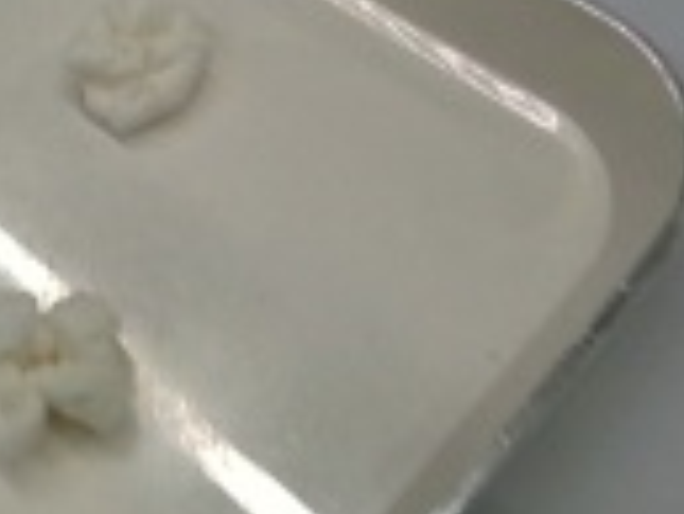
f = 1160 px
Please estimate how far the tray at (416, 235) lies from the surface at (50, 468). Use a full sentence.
The real-world distance between the tray at (416, 235) and the surface at (50, 468) is approximately 2.5 inches.
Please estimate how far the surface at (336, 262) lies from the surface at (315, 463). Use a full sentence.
The real-world distance between the surface at (336, 262) and the surface at (315, 463) is approximately 1.2 inches.
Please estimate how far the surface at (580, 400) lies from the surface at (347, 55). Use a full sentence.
The real-world distance between the surface at (580, 400) and the surface at (347, 55) is approximately 2.7 inches.
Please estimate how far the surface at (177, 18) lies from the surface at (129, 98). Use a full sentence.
The real-world distance between the surface at (177, 18) and the surface at (129, 98) is approximately 0.7 inches.
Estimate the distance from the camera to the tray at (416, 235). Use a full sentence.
The estimated depth of the tray at (416, 235) from the camera is 7.1 inches.
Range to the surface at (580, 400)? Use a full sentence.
The range from the camera to the surface at (580, 400) is 6.7 inches.
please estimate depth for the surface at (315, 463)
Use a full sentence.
The distance from the camera to the surface at (315, 463) comes out to 6.4 inches.
